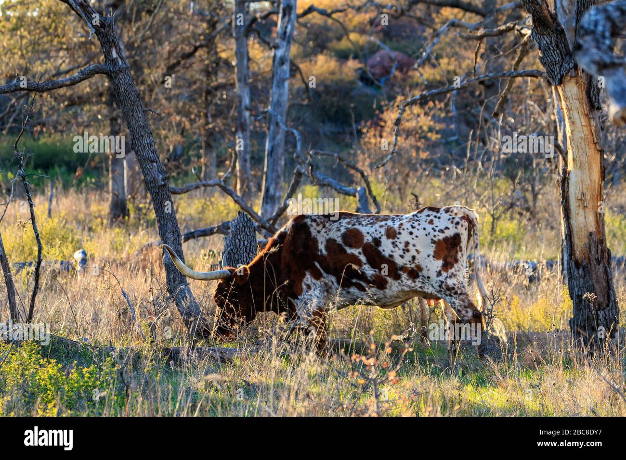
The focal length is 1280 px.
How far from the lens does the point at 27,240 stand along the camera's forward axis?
20.1 m

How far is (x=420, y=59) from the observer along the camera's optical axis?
62.6 feet

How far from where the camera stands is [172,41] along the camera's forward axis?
27828mm

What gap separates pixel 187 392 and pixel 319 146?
1478 inches

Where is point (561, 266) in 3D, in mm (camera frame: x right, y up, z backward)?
(3326, -487, -17203)

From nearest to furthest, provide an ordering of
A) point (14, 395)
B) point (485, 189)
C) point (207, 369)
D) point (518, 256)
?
point (14, 395) → point (207, 369) → point (518, 256) → point (485, 189)

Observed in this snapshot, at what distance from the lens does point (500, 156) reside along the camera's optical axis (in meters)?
24.8

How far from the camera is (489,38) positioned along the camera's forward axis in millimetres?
36000

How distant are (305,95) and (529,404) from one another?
41.8 metres

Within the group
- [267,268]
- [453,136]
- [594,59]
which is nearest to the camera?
[594,59]

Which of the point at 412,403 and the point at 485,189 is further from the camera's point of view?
the point at 485,189

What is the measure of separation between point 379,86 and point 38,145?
17.3 metres

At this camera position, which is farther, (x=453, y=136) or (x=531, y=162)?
(x=453, y=136)

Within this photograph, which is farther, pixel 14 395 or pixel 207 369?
pixel 207 369

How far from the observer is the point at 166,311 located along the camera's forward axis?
39.7 ft

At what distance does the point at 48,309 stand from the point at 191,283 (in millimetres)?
2170

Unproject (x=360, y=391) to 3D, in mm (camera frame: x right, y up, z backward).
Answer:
(343, -1160, -9187)

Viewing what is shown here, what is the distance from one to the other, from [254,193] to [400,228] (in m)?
20.1

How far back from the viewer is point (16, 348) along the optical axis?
422 inches

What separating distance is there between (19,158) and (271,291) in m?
2.95

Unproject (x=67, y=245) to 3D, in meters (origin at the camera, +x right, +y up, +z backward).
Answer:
(-3.87, -0.24, -20.27)

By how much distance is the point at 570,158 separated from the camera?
39.2ft

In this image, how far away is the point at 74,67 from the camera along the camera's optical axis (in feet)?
82.8
